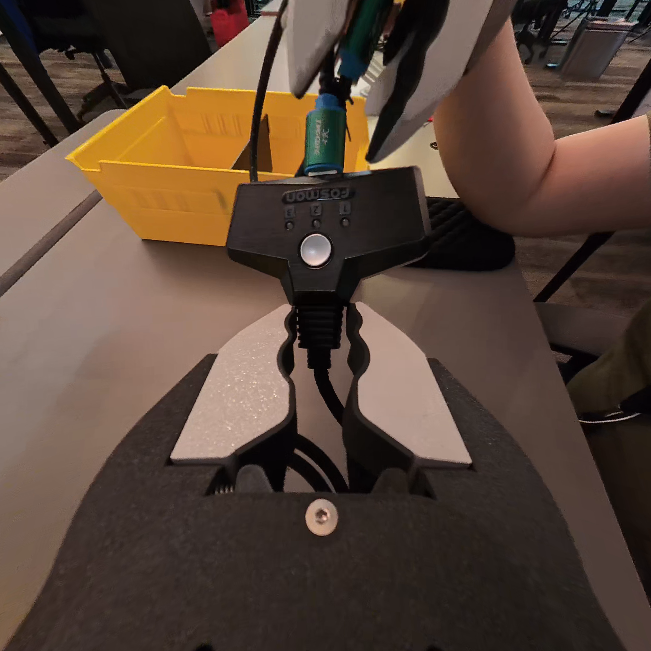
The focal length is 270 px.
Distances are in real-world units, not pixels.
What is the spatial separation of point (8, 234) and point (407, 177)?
0.507 m

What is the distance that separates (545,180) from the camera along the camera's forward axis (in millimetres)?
292

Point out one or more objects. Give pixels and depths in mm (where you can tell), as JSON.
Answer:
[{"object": "grey table", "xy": [105, 317], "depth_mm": 283}, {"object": "yellow bin", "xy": [169, 176], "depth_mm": 263}, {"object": "ribbed cable boot", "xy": [319, 327]}, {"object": "green HDMI plug", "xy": [322, 141], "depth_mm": 129}, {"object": "black HDMI switch", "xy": [327, 225], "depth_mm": 122}]

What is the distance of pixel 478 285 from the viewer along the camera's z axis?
0.315 meters

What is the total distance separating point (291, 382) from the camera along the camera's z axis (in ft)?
0.271

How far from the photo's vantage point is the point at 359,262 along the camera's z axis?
0.396ft

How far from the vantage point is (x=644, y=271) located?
131.6 cm

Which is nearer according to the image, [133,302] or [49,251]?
[133,302]

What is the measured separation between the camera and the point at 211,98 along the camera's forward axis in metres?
0.377

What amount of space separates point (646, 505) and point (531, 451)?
0.132 meters

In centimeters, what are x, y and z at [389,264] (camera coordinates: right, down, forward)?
(2.8, -2.7, 12.2)

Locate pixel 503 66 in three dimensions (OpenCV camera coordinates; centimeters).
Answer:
(15.0, -21.9, 23.0)

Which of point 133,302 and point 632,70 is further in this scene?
point 632,70

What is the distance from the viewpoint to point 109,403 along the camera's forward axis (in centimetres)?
23.2

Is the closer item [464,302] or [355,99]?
[464,302]

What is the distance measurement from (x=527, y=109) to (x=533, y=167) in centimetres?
5.4

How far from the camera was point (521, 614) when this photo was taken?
0.039 metres

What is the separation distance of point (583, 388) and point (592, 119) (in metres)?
3.333
